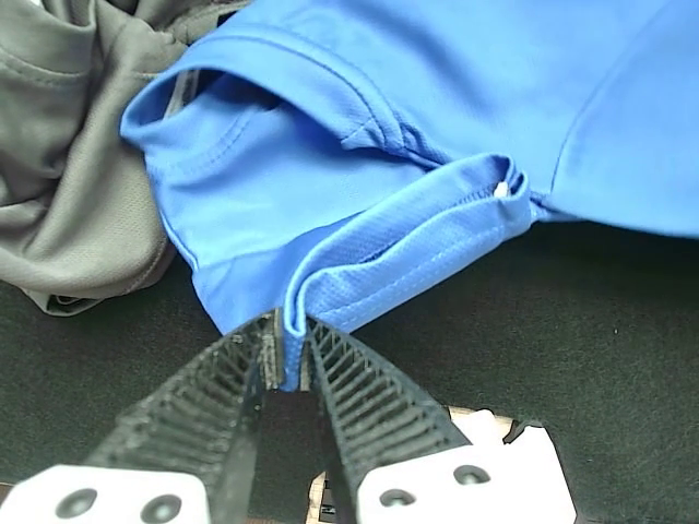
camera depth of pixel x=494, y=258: 26.9 cm
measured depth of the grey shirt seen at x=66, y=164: 22.5 cm
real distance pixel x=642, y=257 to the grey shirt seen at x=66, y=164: 28.3 cm
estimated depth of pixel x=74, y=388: 30.8 cm
